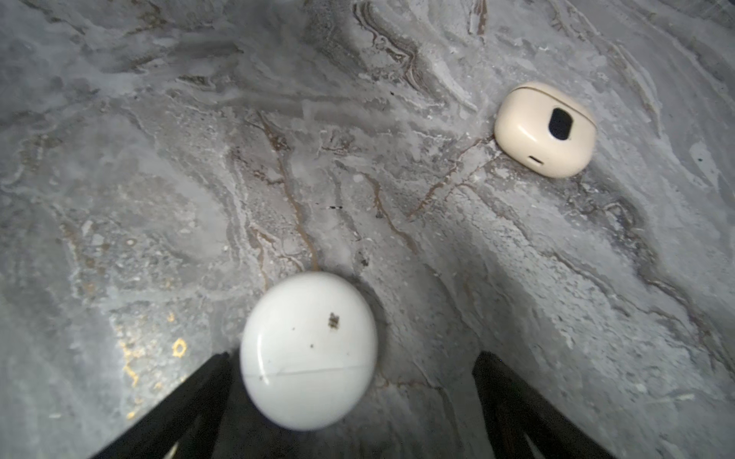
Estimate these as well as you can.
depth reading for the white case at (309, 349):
86 mm
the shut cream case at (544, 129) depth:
134 mm
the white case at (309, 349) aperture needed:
48 mm
